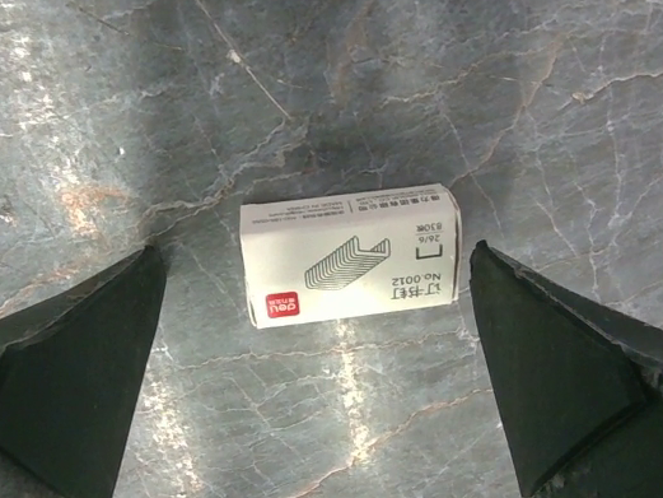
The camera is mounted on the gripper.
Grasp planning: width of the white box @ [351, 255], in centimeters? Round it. 3 centimeters.
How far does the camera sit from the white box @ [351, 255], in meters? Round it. 0.14 meters.
